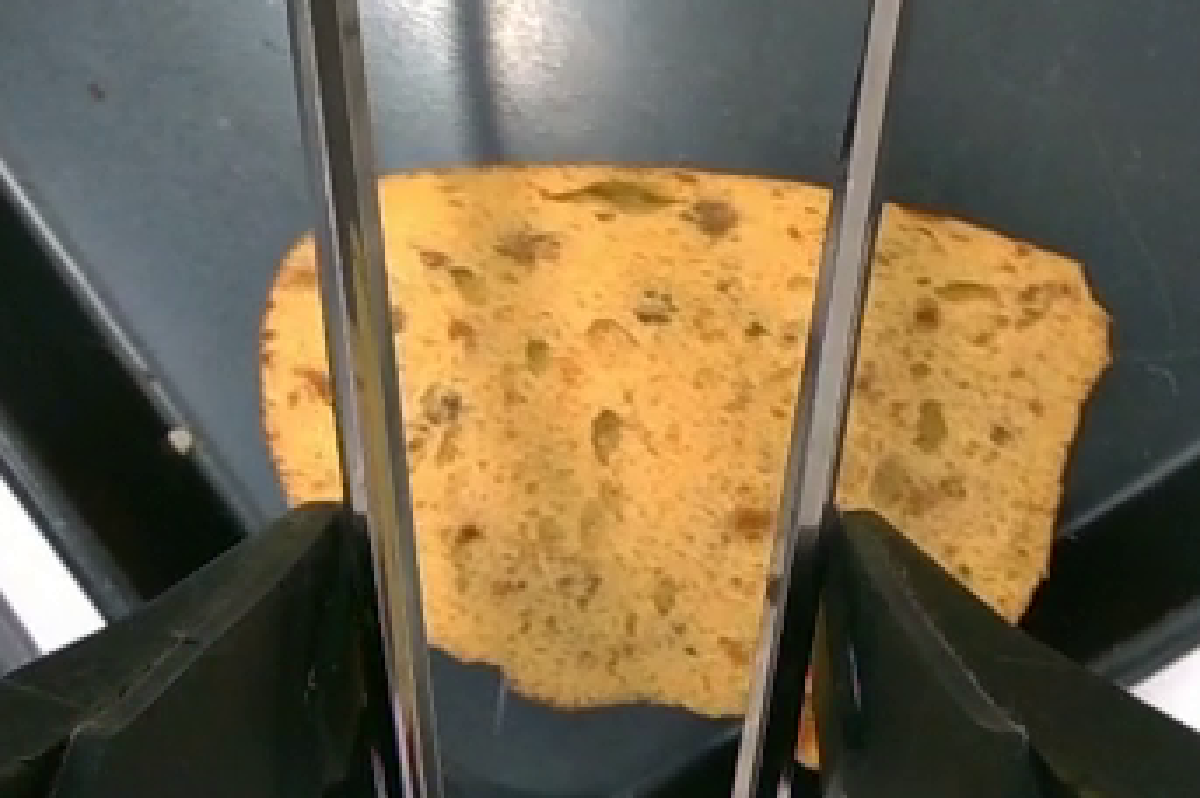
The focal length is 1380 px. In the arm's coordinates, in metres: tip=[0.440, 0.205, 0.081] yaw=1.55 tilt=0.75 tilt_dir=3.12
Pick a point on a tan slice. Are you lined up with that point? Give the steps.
Tan slice: pixel (596, 320)
Where the gripper would land if lowered straight down: (599, 466)
Offset right in the image ≈ 0.000 m
Offset up in the image ≈ 0.020 m
Image right, in the arm's axes = (cos(yaw), sin(yaw)) = (cos(1.55), sin(1.55)) = (0.021, 1.000)
Image up, in the arm's axes = (-sin(yaw), cos(yaw)) = (-1.000, 0.021)
Move = offset right * image right + offset up * image up = 0.000 * (0.021, 1.000) + 0.020 * (-1.000, 0.021) = (-0.020, 0.000) m
New position = tip + move = (0.440, 0.205) + (-0.020, 0.000) = (0.420, 0.205) m
Distance to move = sqrt((-0.020)^2 + 0.000^2) = 0.02000 m
Lined up (within 0.02 m)? 0.02000 >= 0.02, so no
